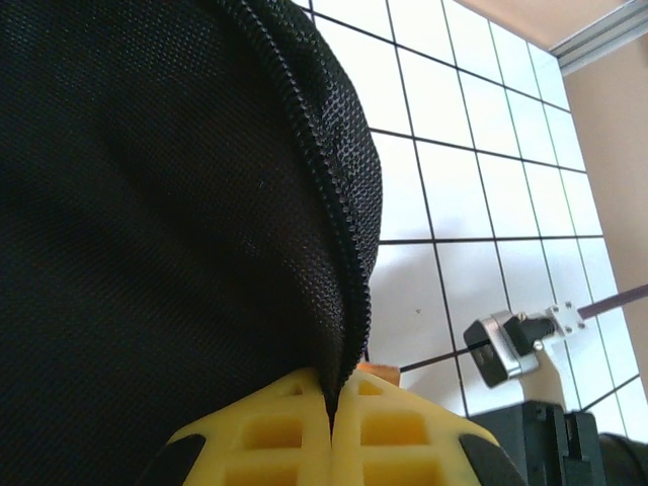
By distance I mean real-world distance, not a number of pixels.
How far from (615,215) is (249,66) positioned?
721mm

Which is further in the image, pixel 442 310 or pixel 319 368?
pixel 442 310

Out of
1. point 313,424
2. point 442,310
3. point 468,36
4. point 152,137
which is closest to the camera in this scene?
point 313,424

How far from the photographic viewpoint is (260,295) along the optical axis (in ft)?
0.30

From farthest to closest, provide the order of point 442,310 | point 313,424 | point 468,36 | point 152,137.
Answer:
point 468,36 > point 442,310 > point 152,137 > point 313,424

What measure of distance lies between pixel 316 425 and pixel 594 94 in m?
0.81

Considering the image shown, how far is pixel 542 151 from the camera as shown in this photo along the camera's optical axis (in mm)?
535

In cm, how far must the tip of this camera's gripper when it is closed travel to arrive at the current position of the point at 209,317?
3.4

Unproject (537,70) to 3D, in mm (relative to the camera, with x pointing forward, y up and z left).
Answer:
(586, 258, -318)

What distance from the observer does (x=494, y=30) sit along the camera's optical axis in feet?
1.75

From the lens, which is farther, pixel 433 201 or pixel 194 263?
pixel 433 201

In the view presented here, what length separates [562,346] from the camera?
45.4 cm

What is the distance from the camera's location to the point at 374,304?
0.31 meters

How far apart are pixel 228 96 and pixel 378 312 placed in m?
0.24

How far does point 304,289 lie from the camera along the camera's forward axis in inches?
3.18

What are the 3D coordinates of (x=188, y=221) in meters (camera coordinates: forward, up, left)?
(0.093, 0.006, 0.031)

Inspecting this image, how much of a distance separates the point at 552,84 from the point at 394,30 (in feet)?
1.16

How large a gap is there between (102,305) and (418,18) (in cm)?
44.9

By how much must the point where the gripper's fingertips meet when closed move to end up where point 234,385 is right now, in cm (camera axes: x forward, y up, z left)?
(0.8, -0.1, 2.4)

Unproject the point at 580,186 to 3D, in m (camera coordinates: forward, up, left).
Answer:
(0.587, 0.087, -0.382)

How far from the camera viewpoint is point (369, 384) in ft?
0.27

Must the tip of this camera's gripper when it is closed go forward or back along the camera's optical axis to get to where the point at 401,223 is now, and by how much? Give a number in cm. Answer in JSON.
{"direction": "forward", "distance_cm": 24.9}

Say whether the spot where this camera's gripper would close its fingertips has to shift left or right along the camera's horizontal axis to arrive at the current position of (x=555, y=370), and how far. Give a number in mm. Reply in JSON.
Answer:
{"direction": "right", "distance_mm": 136}

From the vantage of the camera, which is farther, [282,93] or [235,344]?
[235,344]

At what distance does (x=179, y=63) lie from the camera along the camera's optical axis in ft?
0.28

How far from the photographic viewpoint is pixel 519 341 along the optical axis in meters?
0.25

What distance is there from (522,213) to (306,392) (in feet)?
1.51
